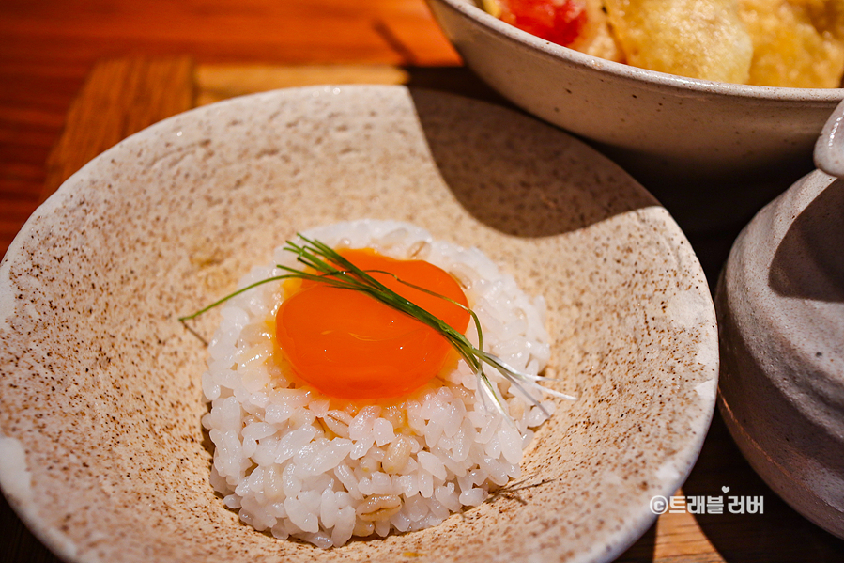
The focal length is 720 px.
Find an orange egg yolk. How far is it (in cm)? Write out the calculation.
Location: (370, 330)
Edges: (282, 351), (466, 305)
Apparent size = √((466 - 282)² + (351 - 305)²) = 190 px
Physical size ≈ 4.3 cm
Distance = focal length · physical size / apparent size = 720 · 4.3 / 190 = 16.3 cm
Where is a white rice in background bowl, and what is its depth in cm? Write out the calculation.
Location: (376, 437)
Edges: (213, 465), (548, 347)
Apparent size = √((548 - 213)² + (465 - 347)²) = 355 px
Physical size ≈ 7.8 cm
Distance = focal length · physical size / apparent size = 720 · 7.8 / 355 = 15.8 cm
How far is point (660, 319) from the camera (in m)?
0.160
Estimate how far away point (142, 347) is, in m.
0.173
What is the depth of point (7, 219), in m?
0.217
